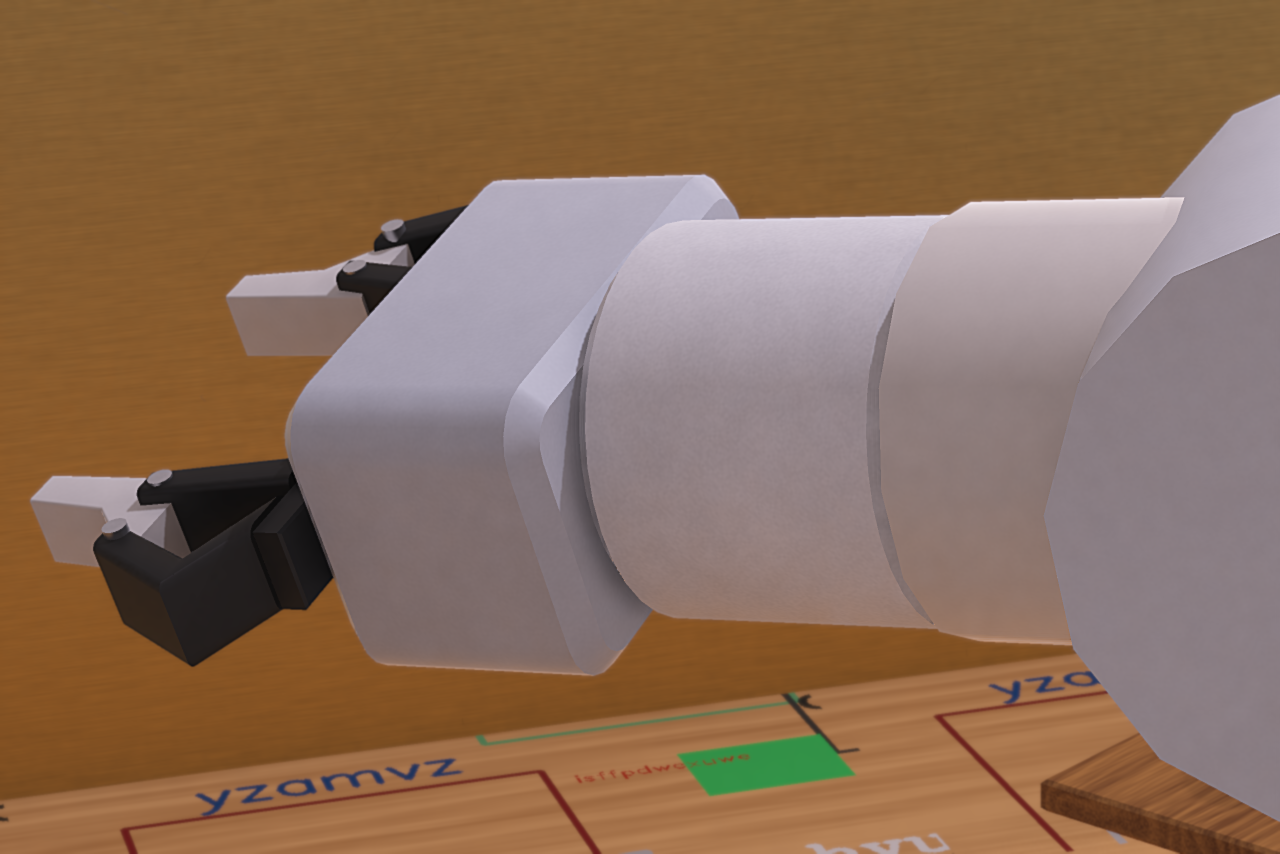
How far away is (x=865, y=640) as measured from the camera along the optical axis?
1183 mm

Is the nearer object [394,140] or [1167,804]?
[1167,804]

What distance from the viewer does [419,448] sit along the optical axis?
60.6 cm

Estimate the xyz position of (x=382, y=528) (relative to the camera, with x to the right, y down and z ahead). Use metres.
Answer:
(-0.043, 0.017, 0.619)

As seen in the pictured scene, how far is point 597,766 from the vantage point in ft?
3.703

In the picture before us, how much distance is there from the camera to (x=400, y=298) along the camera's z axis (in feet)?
2.102

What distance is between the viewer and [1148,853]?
1.058 meters

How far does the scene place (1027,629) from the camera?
23.12 inches

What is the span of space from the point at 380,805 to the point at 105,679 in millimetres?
91

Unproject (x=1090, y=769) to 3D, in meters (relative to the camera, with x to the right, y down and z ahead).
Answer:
(0.104, 0.079, 0.863)

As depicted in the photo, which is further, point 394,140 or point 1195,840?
point 394,140

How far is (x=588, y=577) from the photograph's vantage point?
61.3 centimetres

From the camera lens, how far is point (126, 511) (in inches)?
25.49

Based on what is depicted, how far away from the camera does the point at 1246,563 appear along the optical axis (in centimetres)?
53.2

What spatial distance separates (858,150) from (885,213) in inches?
0.88

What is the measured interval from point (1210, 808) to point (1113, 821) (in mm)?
22

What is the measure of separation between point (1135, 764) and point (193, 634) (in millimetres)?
309

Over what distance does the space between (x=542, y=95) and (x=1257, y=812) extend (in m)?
0.363

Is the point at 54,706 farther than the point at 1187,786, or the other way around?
the point at 54,706

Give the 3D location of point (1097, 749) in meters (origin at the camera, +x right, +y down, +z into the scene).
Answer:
(0.139, 0.098, 1.130)

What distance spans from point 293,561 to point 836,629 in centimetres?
56.6
